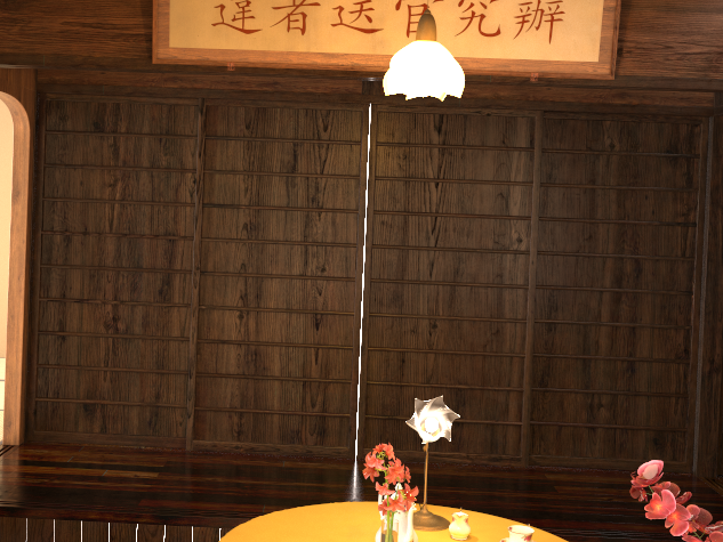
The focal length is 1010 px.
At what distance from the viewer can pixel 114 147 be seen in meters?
5.68

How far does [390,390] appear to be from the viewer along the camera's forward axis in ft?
18.9

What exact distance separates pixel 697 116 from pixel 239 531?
359 centimetres

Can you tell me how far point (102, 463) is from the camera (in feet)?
17.6

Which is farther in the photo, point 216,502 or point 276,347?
point 276,347

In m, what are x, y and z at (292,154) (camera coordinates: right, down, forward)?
(-0.39, -0.66, 5.67)

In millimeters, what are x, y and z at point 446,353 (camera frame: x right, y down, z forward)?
(470, 458, 5744)

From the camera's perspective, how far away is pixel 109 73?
5.59 meters

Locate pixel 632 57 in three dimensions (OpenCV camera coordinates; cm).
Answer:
(119, -94, 450)

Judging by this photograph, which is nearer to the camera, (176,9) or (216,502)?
(176,9)

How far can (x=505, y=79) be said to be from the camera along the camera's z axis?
14.7 ft

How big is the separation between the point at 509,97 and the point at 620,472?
2178mm

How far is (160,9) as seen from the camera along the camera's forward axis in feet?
14.4

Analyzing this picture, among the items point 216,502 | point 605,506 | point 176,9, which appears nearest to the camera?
point 176,9

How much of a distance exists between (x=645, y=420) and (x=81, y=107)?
366 cm

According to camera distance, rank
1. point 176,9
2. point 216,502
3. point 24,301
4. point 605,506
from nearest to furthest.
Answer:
point 176,9
point 216,502
point 605,506
point 24,301

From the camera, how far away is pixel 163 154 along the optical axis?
5692 millimetres

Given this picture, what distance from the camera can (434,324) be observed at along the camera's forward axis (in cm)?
575

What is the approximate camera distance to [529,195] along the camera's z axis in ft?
18.7

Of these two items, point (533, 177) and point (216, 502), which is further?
point (533, 177)

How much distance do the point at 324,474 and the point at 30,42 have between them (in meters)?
2.66

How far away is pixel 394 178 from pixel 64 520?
250cm

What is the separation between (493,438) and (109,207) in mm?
2545
